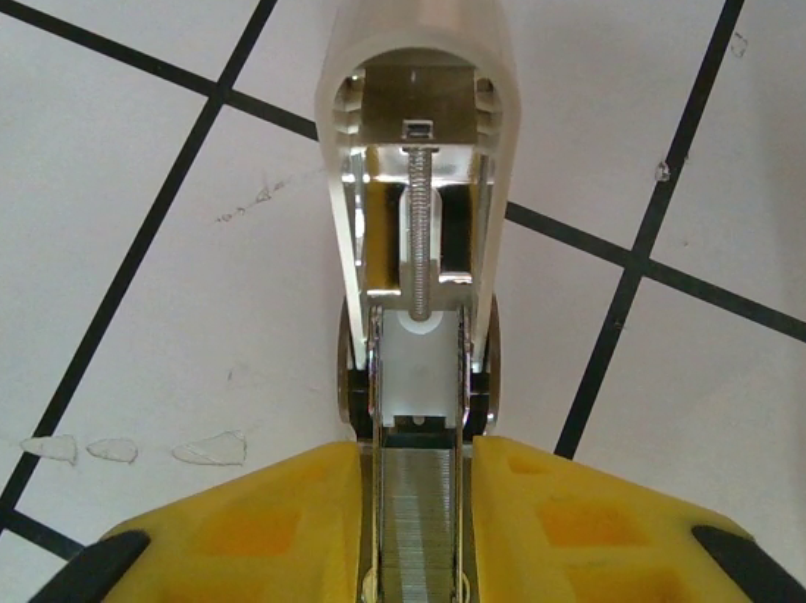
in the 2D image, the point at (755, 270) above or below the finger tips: Above.
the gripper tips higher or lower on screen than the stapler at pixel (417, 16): Lower.
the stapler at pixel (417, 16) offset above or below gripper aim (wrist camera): 0.068 m up.
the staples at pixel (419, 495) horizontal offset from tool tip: 0.001 m right.
